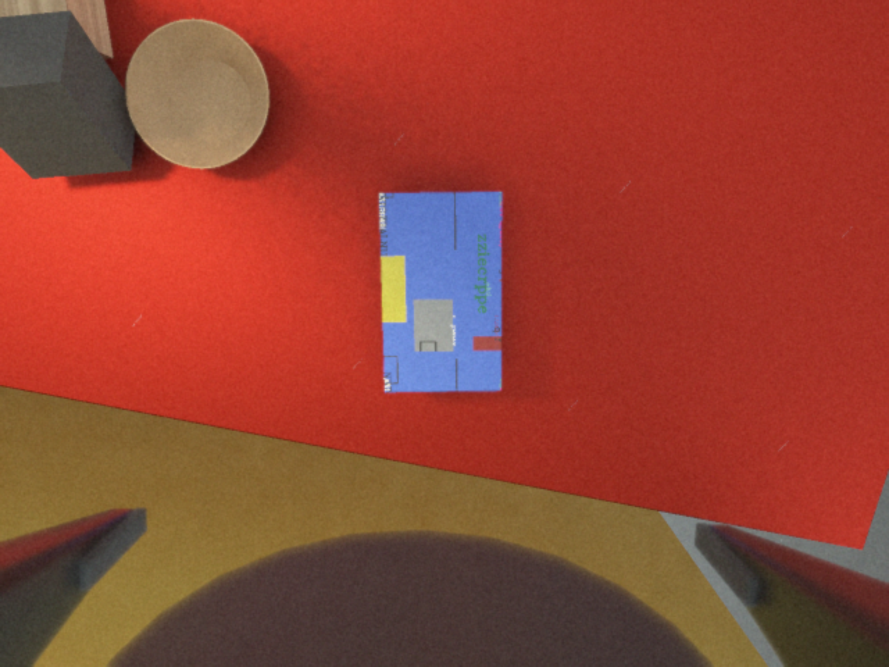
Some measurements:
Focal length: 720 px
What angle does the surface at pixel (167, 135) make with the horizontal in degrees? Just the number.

55

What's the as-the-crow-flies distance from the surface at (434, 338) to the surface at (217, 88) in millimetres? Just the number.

218

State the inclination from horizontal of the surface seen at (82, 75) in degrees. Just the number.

90

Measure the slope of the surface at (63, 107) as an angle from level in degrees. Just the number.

58

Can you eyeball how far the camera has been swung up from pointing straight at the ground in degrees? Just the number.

10

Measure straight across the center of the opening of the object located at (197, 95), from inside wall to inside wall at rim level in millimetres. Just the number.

87

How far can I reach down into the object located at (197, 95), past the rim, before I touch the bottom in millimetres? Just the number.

28

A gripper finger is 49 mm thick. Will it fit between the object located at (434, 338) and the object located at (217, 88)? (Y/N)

Y

